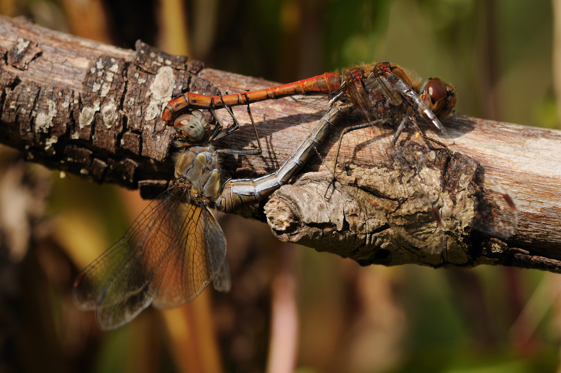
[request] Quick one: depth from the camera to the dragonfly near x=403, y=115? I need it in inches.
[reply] 2.3 inches
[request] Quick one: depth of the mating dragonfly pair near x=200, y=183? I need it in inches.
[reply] 2.3 inches
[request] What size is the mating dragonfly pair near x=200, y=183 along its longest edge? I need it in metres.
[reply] 0.061 metres
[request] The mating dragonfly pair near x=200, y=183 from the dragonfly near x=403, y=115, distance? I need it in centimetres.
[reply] 2.9 centimetres
